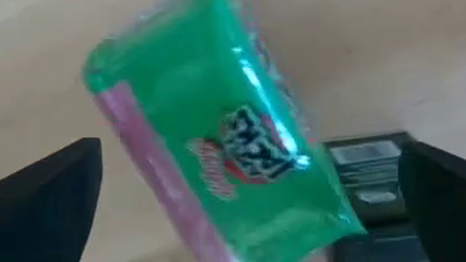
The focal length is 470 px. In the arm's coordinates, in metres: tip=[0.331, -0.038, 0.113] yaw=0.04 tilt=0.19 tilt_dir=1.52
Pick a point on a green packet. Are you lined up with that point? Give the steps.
Green packet: at (183, 80)
Going straight down, the gripper lands at: (248, 160)
Gap right in the image ≈ -0.015 m
Gap up in the image ≈ 0.020 m
Image right, in the arm's axes = (cos(yaw), sin(yaw)) = (cos(0.04), sin(0.04)) = (0.999, 0.040)
Image up, in the arm's axes = (-sin(yaw), cos(yaw)) = (-0.040, 0.999)
Move = gap right · image right + gap up · image up = -0.015 · (0.999, 0.040) + 0.020 · (-0.040, 0.999) = (-0.016, 0.019) m
Target = tip + move = (0.331, -0.038) + (-0.016, 0.019) = (0.315, -0.019) m
Length of the move = √((-0.016)² + 0.019²) = 0.025 m
Lined up (within 0.02 m)? 0.025 ≥ 0.02, so no
